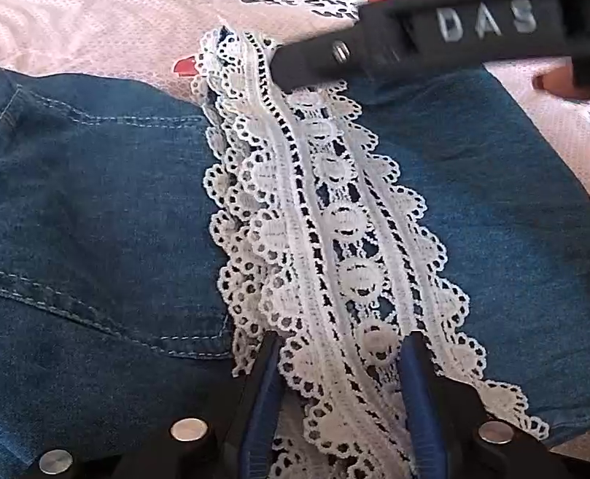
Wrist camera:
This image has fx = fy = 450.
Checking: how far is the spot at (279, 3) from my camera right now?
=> 37.0 cm or so.
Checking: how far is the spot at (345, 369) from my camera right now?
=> 11.6 cm or so.
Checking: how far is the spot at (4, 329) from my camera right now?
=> 8.6 cm or so.
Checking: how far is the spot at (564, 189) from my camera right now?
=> 19.0 cm or so.
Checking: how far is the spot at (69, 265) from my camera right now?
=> 11.2 cm or so.
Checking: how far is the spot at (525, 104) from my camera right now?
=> 29.2 cm or so.
